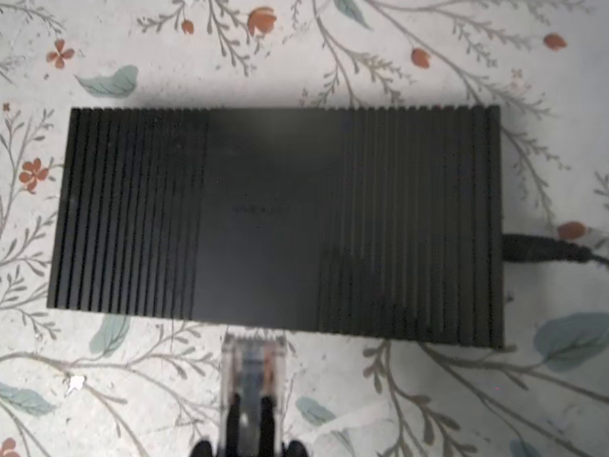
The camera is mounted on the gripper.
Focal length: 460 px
camera range to the point at column 257, row 434 (centimeters):
9
lens-to-point at column 193, row 292 distance (centimeters):
14
greater camera distance (the point at column 188, row 200, the point at column 473, row 71):
point at column 473, row 71
3D distance between the point at column 257, row 434 and the point at column 193, row 292 (centimeters):
6
more distant: the point at column 10, row 119 or the point at column 107, row 261:
point at column 10, row 119
camera depth of the point at column 465, row 262 (centimeters):
14
